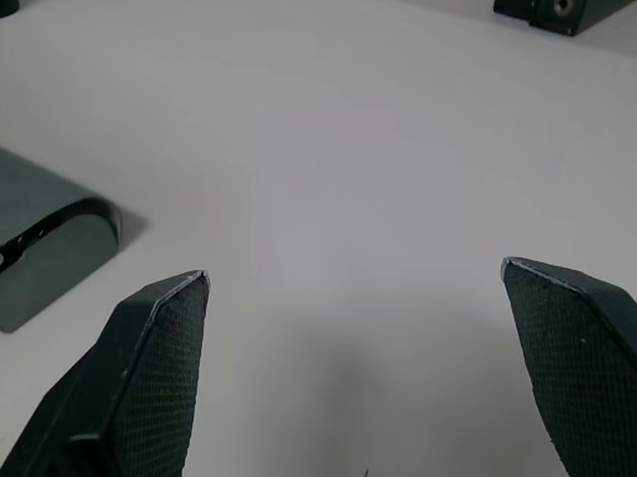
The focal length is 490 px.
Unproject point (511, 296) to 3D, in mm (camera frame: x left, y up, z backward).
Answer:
(-38, -12, -98)

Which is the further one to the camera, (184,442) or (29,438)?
(184,442)

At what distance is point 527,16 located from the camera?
1.390 ft

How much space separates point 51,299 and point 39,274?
1.8 centimetres

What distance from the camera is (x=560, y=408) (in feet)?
0.260

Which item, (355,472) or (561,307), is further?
(355,472)

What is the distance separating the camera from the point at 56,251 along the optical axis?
19.3cm

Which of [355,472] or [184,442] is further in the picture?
[355,472]

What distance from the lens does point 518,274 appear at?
95 millimetres

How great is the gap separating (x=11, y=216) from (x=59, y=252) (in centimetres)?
2.4

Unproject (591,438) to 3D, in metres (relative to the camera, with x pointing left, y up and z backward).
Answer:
(-0.040, -0.029, -0.071)

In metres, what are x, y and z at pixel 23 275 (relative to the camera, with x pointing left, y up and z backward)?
(0.111, -0.014, -0.183)

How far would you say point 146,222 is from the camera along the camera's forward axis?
0.239m

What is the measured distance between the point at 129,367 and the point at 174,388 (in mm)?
14

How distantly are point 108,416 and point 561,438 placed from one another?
69mm

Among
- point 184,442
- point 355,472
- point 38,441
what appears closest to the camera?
point 38,441

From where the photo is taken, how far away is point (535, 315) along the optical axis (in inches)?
3.48

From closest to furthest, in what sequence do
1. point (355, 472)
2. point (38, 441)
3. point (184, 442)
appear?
point (38, 441) < point (184, 442) < point (355, 472)

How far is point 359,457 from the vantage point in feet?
0.452

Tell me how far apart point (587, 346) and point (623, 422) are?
0.44 inches

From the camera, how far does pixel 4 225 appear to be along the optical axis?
0.189 m

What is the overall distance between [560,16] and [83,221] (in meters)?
0.396

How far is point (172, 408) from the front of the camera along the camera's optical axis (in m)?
0.075
